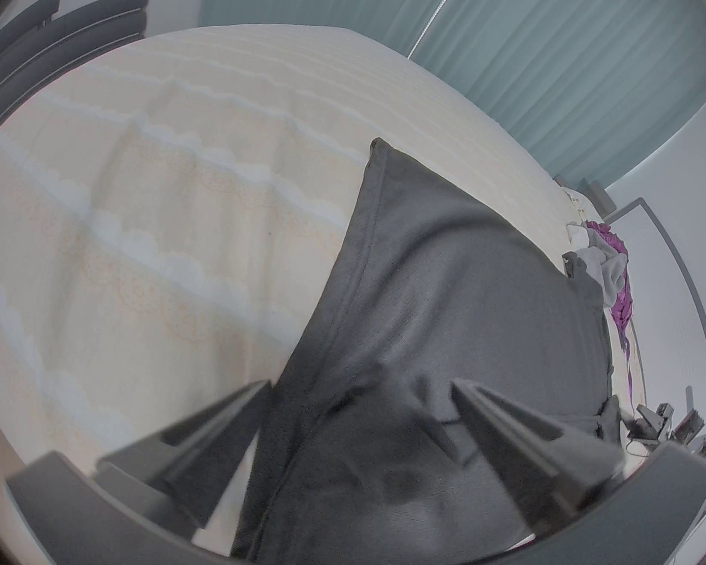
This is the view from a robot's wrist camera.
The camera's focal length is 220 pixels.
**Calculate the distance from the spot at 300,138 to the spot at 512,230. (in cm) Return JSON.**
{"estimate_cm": 26.7}

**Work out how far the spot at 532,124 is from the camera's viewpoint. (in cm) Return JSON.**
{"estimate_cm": 94.6}

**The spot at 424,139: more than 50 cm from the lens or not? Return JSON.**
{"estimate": false}

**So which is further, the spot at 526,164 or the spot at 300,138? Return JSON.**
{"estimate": "spot at 526,164"}

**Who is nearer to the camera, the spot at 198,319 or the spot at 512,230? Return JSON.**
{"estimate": "spot at 198,319"}

